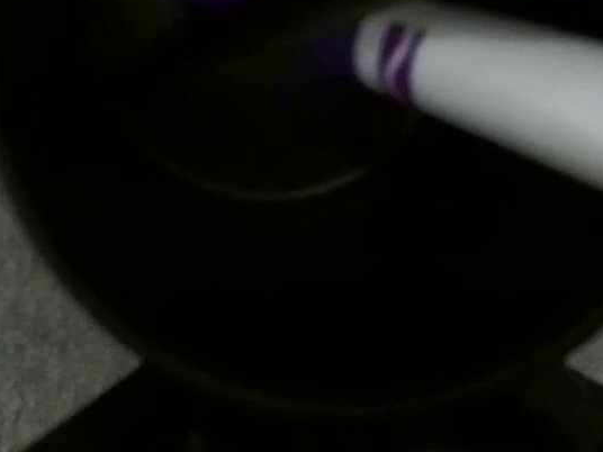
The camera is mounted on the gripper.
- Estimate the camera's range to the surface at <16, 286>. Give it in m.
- Approximately 0.198m.
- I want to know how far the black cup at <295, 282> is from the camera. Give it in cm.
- 12.7cm or so.
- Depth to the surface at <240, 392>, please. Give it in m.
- Around 0.095m.
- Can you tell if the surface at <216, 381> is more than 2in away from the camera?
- Yes
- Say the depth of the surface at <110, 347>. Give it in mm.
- 208mm.
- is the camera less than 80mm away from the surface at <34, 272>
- No
